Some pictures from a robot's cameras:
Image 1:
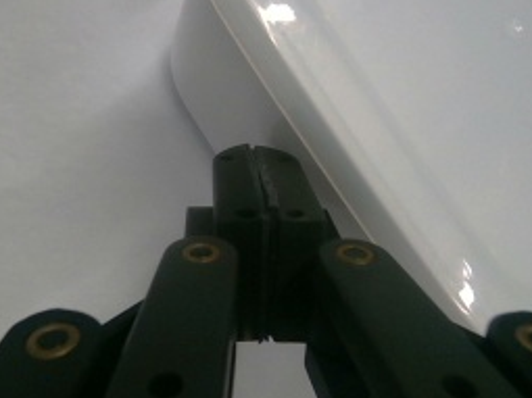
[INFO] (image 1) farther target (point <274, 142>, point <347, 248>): point <274, 142>
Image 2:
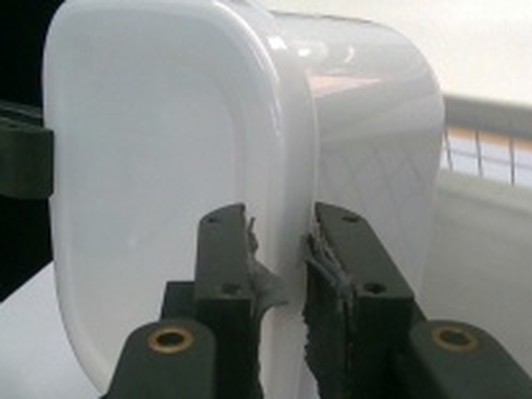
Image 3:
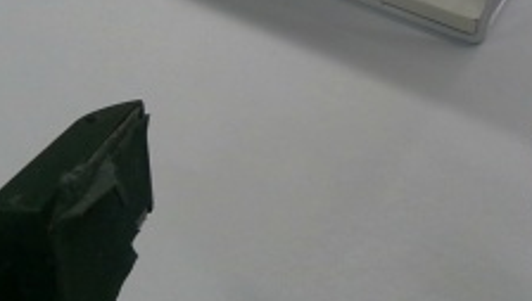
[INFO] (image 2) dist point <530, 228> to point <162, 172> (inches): 12
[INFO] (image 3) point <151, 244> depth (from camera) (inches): 8
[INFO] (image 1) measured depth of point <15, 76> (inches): 5
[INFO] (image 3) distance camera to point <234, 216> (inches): 9
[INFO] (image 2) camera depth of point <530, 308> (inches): 14
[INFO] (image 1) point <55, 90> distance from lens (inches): 5
